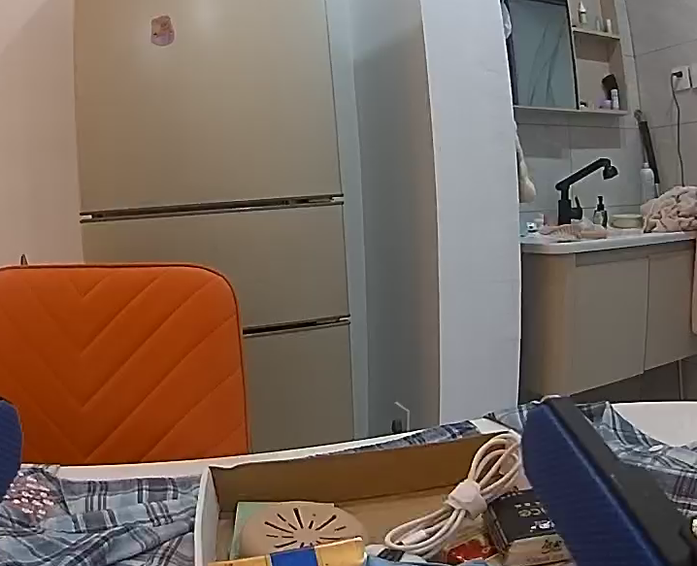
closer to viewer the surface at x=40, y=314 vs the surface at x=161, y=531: The surface at x=161, y=531.
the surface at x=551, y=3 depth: 1.905 m.
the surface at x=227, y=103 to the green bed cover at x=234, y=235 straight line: Not visible.
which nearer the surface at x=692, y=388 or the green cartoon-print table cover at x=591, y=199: No green cartoon-print table cover in view.
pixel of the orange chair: x=101, y=365
